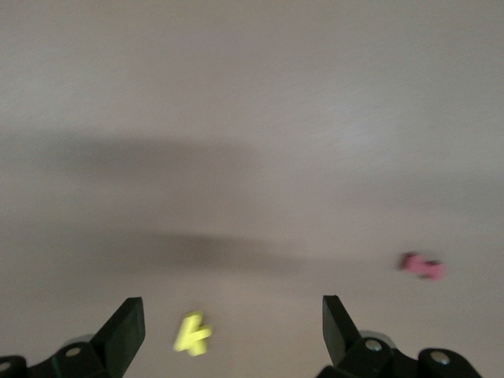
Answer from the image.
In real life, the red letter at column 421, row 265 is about 4.1 centimetres long.
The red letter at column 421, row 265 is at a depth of 26.3 centimetres.
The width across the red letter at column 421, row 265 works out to 1.8 centimetres.
